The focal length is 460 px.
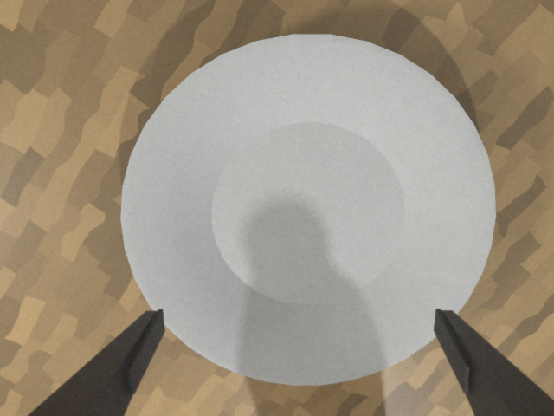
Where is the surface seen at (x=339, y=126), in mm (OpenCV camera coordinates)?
(25, -33, 185)

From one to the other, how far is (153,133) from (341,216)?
83 mm

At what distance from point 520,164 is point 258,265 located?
0.401ft

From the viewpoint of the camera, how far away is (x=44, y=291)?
0.218 meters

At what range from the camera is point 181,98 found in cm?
16.9

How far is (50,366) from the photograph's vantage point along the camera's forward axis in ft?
0.758

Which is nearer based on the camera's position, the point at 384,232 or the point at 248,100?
the point at 248,100

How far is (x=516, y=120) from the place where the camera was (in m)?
0.186

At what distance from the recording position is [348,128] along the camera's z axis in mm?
185

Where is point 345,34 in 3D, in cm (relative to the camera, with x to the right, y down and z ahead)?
(2.7, -6.7, 17.8)

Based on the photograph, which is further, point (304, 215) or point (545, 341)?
point (545, 341)

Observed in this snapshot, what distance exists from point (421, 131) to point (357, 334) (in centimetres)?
9.5

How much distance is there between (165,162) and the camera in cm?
18.1

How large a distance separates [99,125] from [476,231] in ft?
0.525

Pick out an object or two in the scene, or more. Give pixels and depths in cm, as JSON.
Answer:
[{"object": "plate", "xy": [307, 209], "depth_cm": 19.7}]

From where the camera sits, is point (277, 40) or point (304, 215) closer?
point (277, 40)

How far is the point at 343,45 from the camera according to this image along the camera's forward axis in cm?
16.1

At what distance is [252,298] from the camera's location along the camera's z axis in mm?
210
